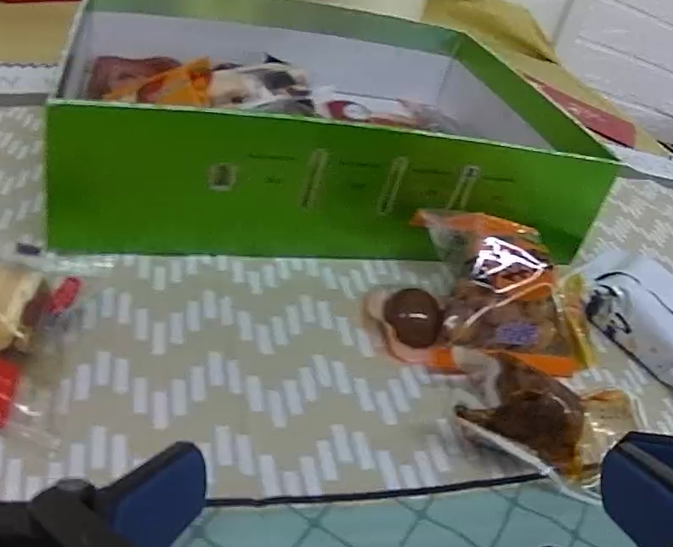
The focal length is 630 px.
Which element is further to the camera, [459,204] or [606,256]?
[606,256]

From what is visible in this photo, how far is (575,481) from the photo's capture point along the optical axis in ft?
0.709

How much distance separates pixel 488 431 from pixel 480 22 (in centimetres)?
69.4

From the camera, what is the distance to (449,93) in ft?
1.549

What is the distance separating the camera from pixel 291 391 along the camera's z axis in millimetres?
224

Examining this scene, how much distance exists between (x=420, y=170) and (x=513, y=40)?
61.5 centimetres

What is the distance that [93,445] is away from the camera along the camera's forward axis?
0.185 meters

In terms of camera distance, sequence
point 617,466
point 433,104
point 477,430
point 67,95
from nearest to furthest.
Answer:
1. point 617,466
2. point 477,430
3. point 67,95
4. point 433,104

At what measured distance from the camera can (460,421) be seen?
0.224 m

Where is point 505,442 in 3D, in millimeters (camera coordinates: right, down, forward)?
(58, 59, 210)

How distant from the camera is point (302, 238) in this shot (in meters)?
0.281

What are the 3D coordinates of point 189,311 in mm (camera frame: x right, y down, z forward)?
(-58, 14, 244)

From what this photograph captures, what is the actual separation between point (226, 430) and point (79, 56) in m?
0.232

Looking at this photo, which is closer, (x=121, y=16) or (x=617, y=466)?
(x=617, y=466)

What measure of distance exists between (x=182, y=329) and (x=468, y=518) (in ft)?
0.409

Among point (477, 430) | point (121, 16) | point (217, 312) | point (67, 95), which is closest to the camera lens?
point (477, 430)

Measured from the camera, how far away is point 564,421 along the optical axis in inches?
8.35

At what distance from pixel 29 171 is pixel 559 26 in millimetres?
778

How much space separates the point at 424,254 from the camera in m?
0.309

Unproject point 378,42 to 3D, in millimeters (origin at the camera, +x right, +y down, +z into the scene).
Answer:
(28, -169, 444)

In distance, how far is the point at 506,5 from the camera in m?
0.786

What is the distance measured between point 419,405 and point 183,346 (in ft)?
0.297

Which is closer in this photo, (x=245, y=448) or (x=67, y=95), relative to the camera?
(x=245, y=448)
